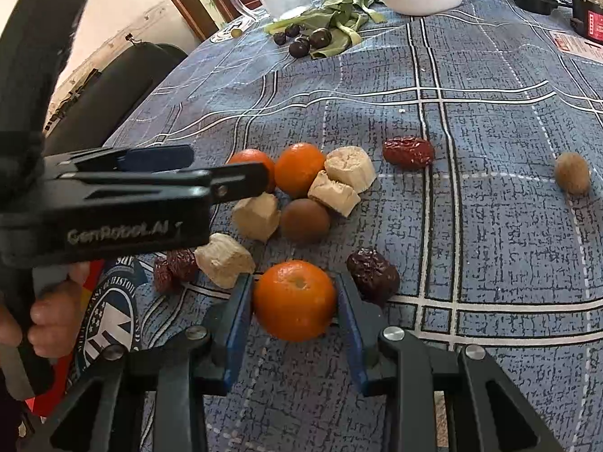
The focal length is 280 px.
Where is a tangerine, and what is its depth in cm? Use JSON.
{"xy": [295, 300], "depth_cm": 10.3}
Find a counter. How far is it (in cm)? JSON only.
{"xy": [498, 95], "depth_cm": 14.3}
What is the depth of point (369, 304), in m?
0.094
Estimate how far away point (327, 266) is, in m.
0.135
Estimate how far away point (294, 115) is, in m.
0.208
